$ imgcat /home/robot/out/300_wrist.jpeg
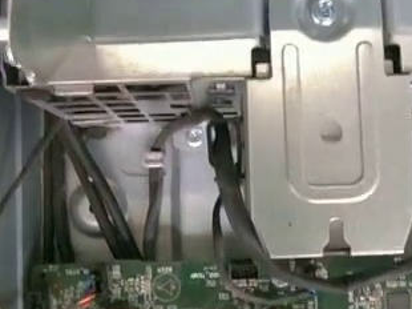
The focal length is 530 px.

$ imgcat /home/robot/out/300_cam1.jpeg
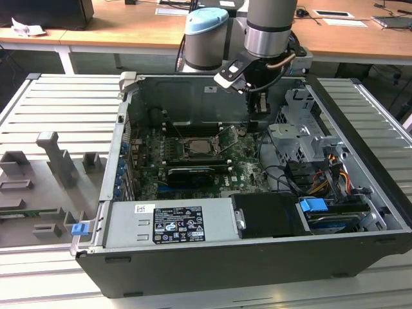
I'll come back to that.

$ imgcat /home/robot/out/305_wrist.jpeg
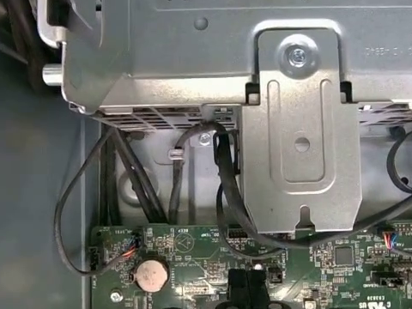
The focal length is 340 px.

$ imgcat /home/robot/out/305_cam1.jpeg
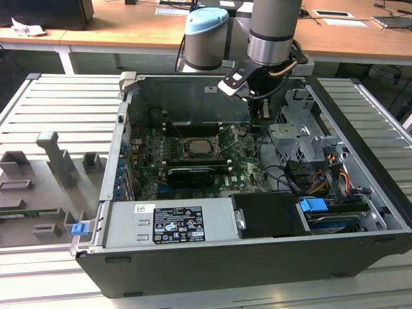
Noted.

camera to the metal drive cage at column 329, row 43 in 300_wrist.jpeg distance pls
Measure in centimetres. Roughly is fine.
About 15 centimeters from the camera.

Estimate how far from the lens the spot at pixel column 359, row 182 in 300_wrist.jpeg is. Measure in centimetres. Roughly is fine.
Its depth is about 15 centimeters.

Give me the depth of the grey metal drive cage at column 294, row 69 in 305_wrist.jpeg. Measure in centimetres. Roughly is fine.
That's 14 centimeters.

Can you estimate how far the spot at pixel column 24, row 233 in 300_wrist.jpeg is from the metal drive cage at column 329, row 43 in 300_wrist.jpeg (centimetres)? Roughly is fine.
About 15 centimeters.

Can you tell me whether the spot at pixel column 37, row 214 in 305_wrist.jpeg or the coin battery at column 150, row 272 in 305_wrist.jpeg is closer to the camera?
The spot at pixel column 37, row 214 in 305_wrist.jpeg, it seems.

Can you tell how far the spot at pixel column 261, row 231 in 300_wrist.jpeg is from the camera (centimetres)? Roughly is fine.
Maybe 15 centimeters.

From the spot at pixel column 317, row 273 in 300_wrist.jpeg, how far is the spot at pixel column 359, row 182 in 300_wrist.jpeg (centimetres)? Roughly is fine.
About 9 centimeters.

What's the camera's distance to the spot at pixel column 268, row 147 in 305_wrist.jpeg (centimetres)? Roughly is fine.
Close to 14 centimeters.

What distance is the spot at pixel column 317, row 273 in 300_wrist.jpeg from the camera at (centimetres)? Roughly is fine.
Depth: 23 centimeters.

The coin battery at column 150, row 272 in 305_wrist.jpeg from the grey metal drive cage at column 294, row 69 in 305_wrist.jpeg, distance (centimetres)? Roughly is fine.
About 15 centimeters.

